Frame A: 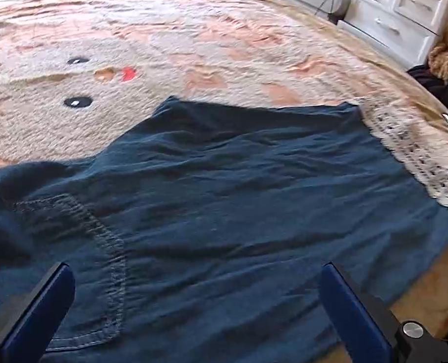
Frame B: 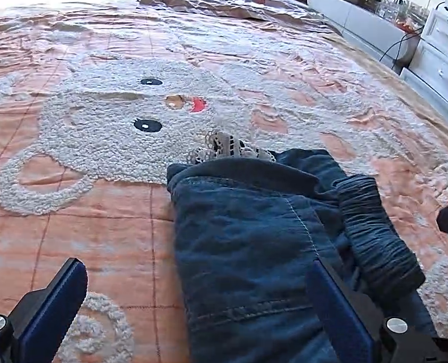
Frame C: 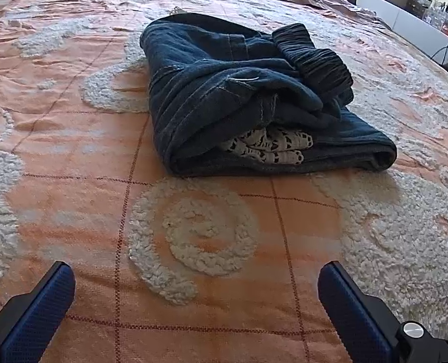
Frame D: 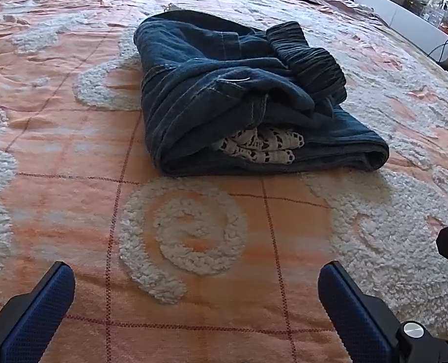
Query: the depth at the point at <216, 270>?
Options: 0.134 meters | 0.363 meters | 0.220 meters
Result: 0.134 meters
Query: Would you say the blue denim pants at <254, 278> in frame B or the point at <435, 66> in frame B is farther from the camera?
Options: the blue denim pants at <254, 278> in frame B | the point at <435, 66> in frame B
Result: the point at <435, 66> in frame B
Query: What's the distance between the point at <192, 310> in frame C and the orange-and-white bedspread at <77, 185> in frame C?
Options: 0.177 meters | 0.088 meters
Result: 0.088 meters
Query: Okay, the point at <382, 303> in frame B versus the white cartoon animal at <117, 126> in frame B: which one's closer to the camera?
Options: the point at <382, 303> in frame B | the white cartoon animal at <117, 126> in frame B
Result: the point at <382, 303> in frame B
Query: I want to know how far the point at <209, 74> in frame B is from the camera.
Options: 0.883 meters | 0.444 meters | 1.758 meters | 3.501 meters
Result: 0.444 meters
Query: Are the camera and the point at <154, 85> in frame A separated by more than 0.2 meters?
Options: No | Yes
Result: Yes
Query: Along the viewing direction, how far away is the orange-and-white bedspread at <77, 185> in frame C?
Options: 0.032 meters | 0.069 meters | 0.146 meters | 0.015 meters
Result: 0.146 meters
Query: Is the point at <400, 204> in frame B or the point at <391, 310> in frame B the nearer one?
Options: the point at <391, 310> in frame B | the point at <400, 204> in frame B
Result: the point at <391, 310> in frame B
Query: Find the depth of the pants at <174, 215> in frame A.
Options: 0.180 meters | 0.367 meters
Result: 0.180 meters
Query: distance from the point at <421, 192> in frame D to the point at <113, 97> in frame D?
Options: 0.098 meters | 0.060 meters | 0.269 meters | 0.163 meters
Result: 0.269 meters
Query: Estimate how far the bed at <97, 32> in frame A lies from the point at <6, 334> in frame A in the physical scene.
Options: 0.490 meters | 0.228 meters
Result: 0.490 meters
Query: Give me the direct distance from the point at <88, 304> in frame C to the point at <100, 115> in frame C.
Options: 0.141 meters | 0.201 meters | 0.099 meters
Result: 0.141 meters
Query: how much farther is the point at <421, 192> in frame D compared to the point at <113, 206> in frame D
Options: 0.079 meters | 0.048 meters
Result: 0.079 meters
